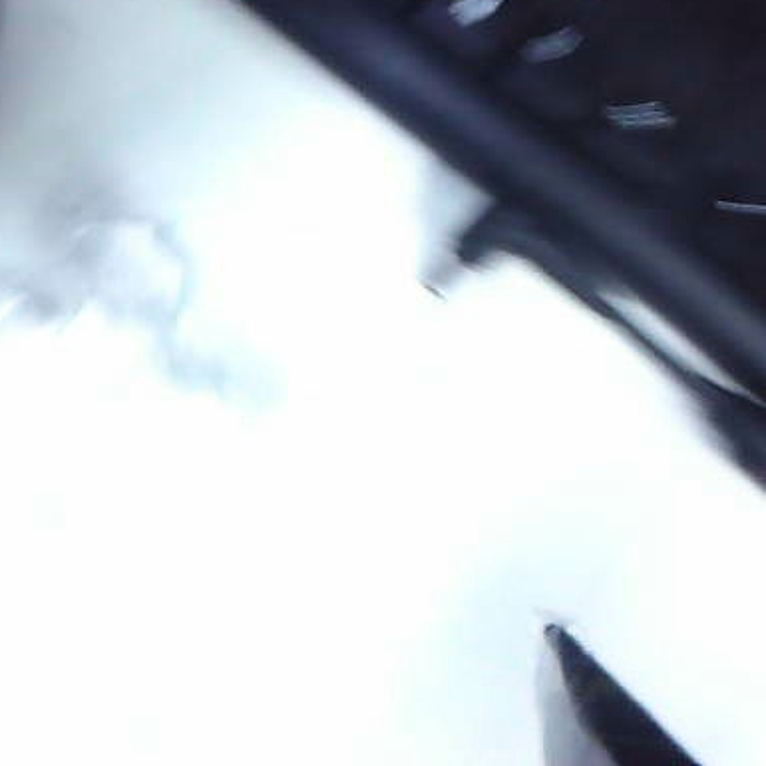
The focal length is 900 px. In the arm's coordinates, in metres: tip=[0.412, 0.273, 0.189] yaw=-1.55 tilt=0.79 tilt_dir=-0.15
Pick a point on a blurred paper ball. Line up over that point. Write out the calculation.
Blurred paper ball: pixel (118, 279)
Spot straight below the gripper: (149, 564)
Error right in the image ~ -0.011 m
Error up in the image ~ 0.059 m
Image right, in the arm's axes = (cos(yaw), sin(yaw)) = (cos(-1.55), sin(-1.55)) = (0.021, -1.000)
Image up, in the arm's axes = (-sin(yaw), cos(yaw)) = (1.000, 0.021)
Move = error right * image right + error up * image up = -0.011 * (0.021, -1.000) + 0.059 * (1.000, 0.021) = (0.059, 0.012) m
Goal = tip + move = (0.412, 0.273) + (0.059, 0.012) = (0.471, 0.285) m
Length of the move = sqrt(0.059**2 + 0.012**2) = 0.060 m
Lined up before moving (within 0.02 m)? 0.060 >= 0.02, so no
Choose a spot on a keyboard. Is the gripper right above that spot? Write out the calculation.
Keyboard: pixel (655, 30)
Spot straight below the gripper: (149, 564)
Error right in the image ~ 0.103 m
Error up in the image ~ 0.116 m
Image right, in the arm's axes = (cos(yaw), sin(yaw)) = (cos(-1.55), sin(-1.55)) = (0.021, -1.000)
Image up, in the arm's axes = (-sin(yaw), cos(yaw)) = (1.000, 0.021)
Move = error right * image right + error up * image up = 0.103 * (0.021, -1.000) + 0.116 * (1.000, 0.021) = (0.118, -0.101) m
Goal = tip + move = (0.412, 0.273) + (0.118, -0.101) = (0.530, 0.172) m
Length of the move = sqrt(0.118**2 + (-0.101)**2) = 0.155 m
Lined up (within 0.02 m)? 0.155 >= 0.02, so no
